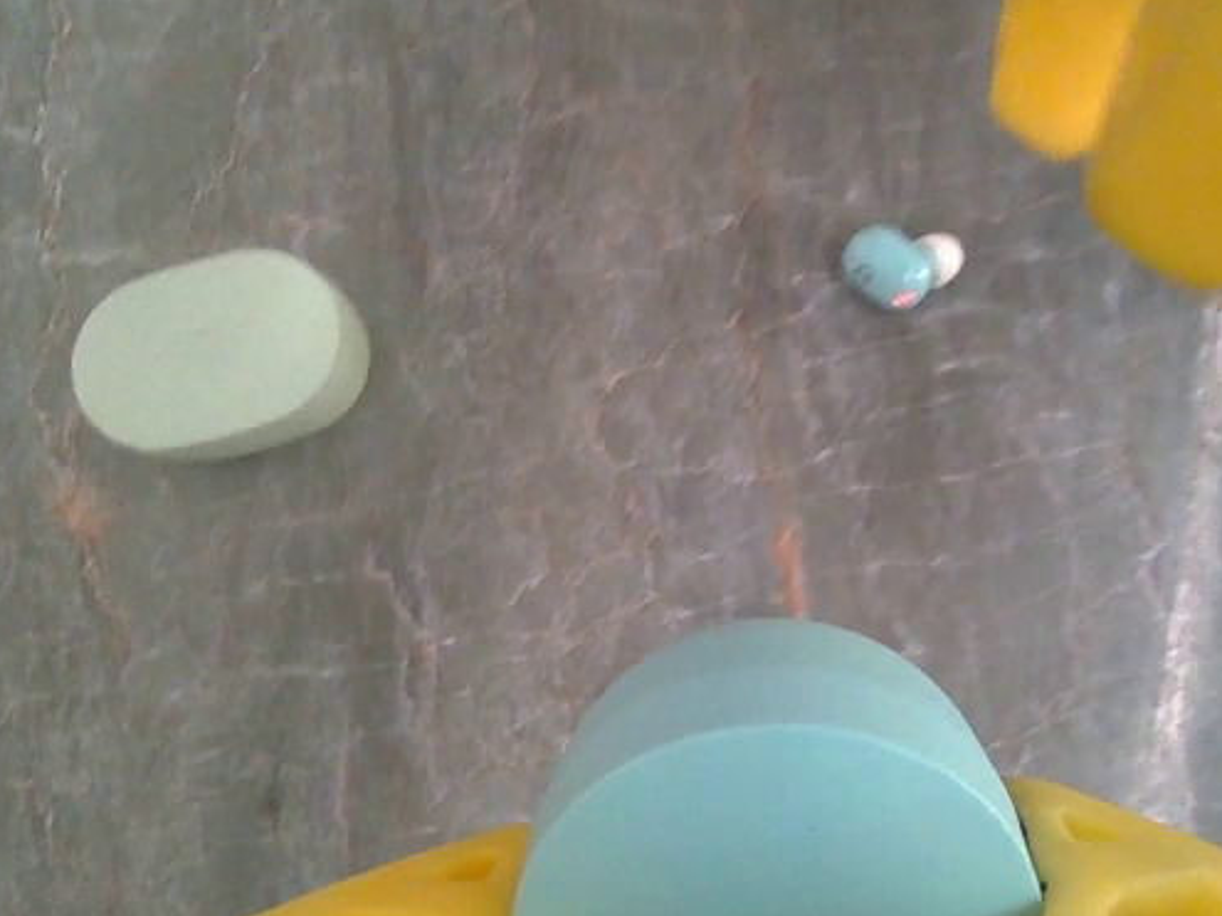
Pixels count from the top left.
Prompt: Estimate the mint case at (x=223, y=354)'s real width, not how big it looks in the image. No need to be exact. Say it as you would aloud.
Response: Four centimetres

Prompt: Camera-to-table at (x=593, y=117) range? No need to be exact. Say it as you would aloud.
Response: Twenty-four centimetres

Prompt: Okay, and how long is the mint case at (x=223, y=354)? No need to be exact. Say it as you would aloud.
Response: Six centimetres

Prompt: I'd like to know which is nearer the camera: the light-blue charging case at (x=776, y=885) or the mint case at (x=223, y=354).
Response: The light-blue charging case

